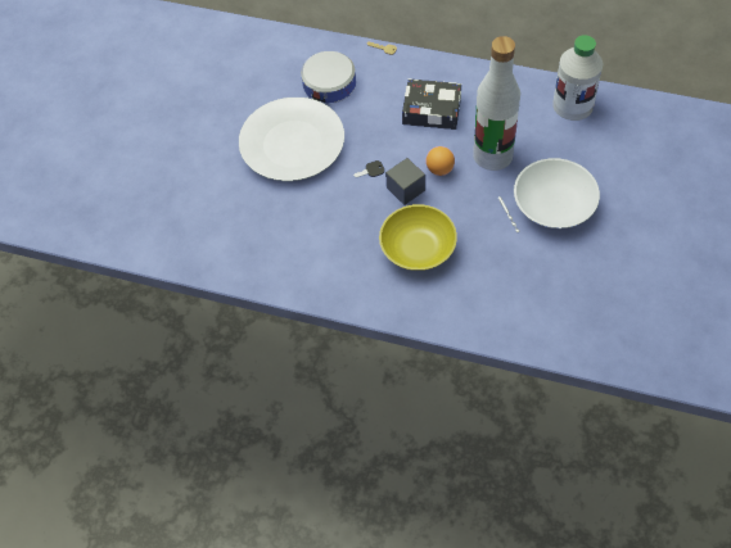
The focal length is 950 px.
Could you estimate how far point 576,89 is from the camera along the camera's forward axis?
1.385m

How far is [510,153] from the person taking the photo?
1.386 meters

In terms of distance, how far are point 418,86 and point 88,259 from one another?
55.5 centimetres

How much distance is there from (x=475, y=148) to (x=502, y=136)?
0.202ft

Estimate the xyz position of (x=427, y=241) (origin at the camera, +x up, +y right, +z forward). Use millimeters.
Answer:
(46, 88, 1343)

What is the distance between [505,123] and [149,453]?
1.113 m

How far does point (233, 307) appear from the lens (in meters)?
2.173

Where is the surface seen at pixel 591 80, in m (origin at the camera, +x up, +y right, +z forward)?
(0.283, 0.329, 1.371)

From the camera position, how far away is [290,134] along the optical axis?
4.781 feet

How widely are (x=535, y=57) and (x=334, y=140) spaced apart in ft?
2.308

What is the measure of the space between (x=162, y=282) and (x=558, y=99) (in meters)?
0.647

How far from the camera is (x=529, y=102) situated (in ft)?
4.819

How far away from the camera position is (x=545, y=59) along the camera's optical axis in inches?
76.98

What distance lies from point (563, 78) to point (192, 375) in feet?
3.605

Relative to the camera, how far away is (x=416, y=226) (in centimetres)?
135.5

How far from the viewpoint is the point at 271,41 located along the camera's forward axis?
1564 millimetres

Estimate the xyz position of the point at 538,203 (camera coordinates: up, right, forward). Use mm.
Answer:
(102, 251, 1366)

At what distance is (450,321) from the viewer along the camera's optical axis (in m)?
1.281
